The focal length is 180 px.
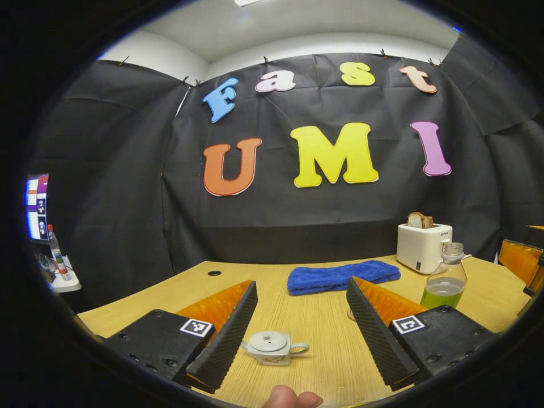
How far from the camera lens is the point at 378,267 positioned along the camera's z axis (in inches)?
17.18

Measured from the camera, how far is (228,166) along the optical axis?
2.691ft

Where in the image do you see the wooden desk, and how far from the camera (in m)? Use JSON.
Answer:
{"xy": [311, 323], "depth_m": 0.281}

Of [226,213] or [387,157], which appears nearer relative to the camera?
[387,157]

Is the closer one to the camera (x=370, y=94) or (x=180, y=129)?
(x=370, y=94)

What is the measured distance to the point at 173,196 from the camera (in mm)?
864

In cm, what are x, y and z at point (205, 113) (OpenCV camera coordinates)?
(-42.2, -61.3, 92.2)

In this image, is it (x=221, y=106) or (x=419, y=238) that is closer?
(x=419, y=238)

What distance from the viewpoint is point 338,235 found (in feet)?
2.10

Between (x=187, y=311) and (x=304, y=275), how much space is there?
1.497 feet

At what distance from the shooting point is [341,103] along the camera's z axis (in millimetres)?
678

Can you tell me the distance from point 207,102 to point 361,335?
1.36m

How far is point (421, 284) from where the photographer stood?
305mm

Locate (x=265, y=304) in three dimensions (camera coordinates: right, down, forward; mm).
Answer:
(-26, 279, 386)

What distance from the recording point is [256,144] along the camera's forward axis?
797 mm

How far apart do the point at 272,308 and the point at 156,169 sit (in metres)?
0.93

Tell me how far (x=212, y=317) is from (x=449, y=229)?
1.877ft

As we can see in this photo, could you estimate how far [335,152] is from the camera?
666 millimetres
